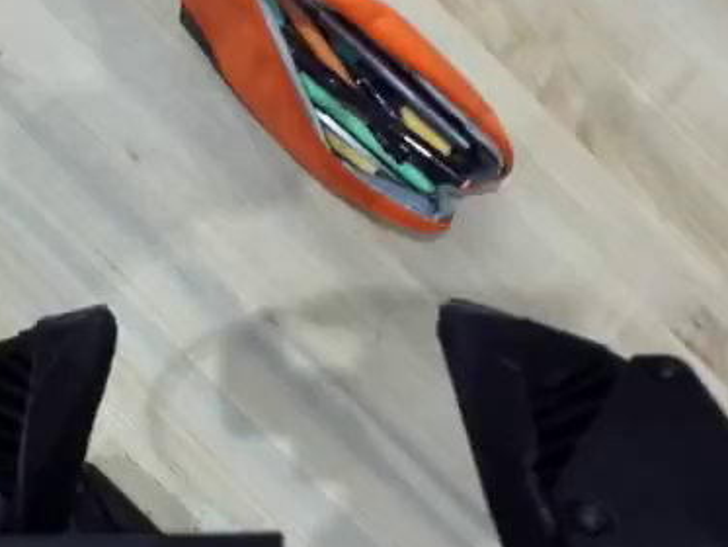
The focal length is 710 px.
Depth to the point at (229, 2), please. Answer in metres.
0.395 m
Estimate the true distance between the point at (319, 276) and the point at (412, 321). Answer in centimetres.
6.9 cm
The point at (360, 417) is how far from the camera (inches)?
18.9 in
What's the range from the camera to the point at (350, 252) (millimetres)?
475 mm
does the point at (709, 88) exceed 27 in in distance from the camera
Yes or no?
no
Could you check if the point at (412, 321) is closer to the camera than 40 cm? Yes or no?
no
